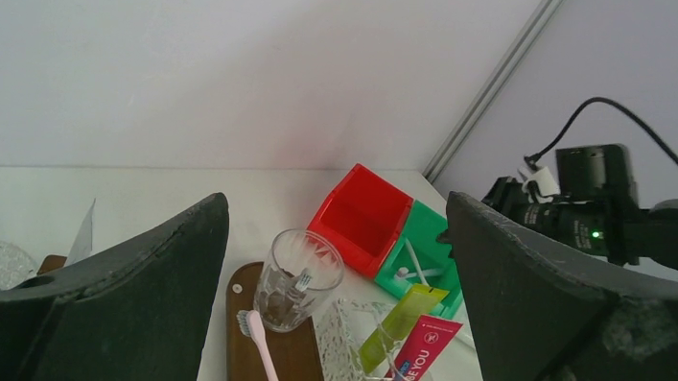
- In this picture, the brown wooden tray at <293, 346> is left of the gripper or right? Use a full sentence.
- To bring the tool in line with the brown wooden tray at <293, 346>, nudge it left.
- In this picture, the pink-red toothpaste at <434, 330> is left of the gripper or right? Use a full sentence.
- To bring the tool in line with the pink-red toothpaste at <434, 330>, nudge it right.
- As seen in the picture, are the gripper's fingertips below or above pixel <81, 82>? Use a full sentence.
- In the picture, the gripper's fingertips are below pixel <81, 82>.
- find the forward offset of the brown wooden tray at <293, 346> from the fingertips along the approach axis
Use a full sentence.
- Ignoring sideways offset, the brown wooden tray at <293, 346> is ahead of the fingertips along the approach axis by 39 millimetres.
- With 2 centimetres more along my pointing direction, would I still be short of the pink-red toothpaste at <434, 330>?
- yes
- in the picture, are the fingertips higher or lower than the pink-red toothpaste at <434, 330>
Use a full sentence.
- The fingertips are higher in the picture.
